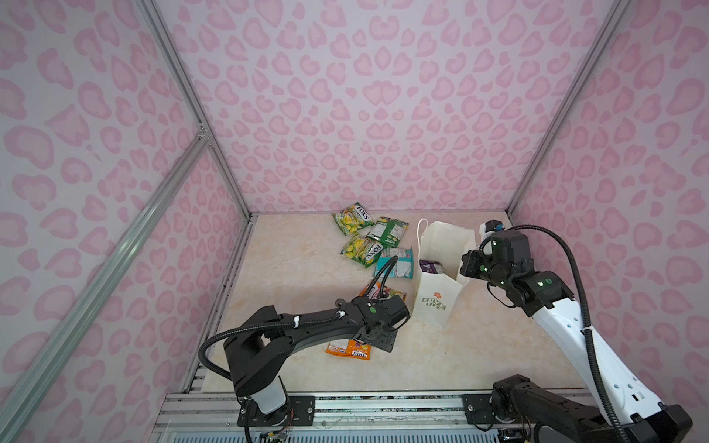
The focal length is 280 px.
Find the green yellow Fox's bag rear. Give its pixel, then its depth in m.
(362, 249), 1.053 m
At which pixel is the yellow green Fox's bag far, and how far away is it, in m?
(353, 218), 1.168 m
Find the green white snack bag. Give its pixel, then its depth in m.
(390, 233), 1.120 m
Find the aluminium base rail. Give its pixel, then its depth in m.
(339, 416), 0.737 m
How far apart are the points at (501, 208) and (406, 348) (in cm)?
80.7
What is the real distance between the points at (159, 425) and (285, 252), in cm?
61.1
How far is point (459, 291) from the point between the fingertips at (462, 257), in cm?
10.4
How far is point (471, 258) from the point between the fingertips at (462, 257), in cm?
10.9
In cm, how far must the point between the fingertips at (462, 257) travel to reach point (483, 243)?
13.8
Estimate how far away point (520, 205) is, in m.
1.22
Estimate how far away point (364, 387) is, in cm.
79.3
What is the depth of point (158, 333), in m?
0.75
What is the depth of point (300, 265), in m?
1.05
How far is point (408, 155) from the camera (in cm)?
105.8
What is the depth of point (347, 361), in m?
0.83
